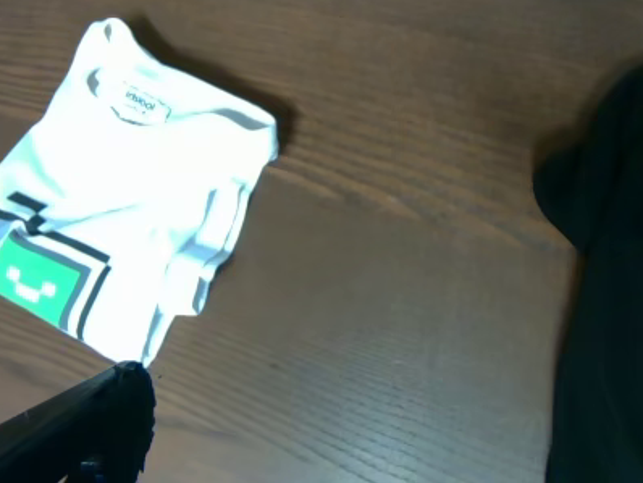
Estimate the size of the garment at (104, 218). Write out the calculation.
True size ≈ 20.0 cm
Edge pixels: (42, 318), (193, 77)
Size in pixels = √((193 − 42)² + (318 − 77)²) = 284 px
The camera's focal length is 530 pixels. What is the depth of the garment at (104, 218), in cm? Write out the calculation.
Depth = focal length × true size ÷ size in pixels = 530 × 20.0 ÷ 284 = 37.3 cm
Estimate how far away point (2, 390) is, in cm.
40.3
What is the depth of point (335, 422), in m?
0.358
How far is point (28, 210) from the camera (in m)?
0.366
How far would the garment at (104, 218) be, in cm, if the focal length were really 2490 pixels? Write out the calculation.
Depth = focal length × true size ÷ size in pixels = 2490 × 20.0 ÷ 284 = 175.4 cm
